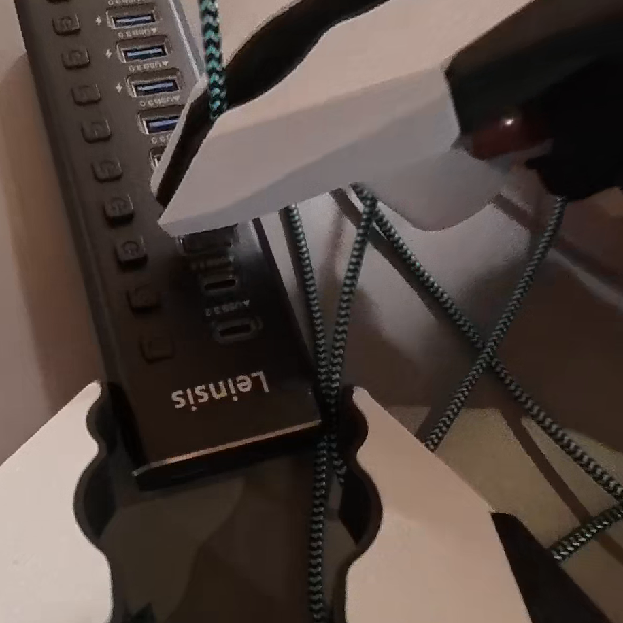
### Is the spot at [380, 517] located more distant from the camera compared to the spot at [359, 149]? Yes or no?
no

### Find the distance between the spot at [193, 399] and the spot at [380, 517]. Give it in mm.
approx. 56 millimeters

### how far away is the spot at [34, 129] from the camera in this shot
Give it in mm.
approx. 187 millimeters

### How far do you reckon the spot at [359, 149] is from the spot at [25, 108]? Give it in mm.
approx. 137 millimeters

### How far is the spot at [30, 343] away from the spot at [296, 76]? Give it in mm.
approx. 97 millimeters

